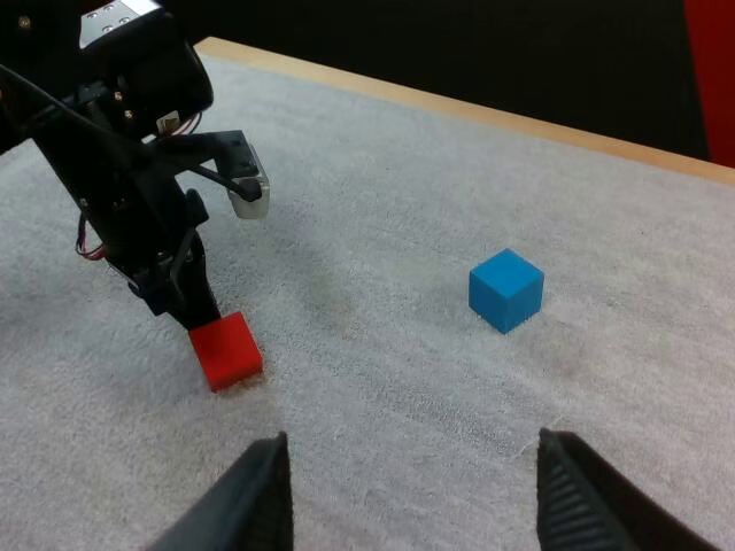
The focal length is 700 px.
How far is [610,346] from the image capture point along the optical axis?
20.44 inches

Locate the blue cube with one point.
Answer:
[505, 290]

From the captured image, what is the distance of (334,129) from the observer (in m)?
0.76

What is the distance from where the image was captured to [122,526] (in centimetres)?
44.0

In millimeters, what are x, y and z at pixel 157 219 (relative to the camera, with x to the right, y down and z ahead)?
(-135, -41, 434)

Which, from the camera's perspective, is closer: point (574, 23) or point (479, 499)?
point (479, 499)

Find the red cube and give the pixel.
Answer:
(226, 350)

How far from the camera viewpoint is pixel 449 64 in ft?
3.11

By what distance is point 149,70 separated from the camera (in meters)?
0.40

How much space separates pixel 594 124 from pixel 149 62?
2.326ft

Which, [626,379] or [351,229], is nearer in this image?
[626,379]

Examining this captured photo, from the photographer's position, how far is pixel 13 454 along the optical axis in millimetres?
485

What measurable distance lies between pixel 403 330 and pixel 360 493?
0.464 feet

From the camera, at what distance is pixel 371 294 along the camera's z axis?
1.882 ft

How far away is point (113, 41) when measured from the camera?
15.24 inches

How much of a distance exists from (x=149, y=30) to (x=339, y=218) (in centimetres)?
28.4

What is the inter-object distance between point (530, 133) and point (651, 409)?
35.1 centimetres

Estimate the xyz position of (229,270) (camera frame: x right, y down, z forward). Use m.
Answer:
(-0.127, -0.014, 0.607)

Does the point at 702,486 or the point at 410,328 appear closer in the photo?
the point at 702,486
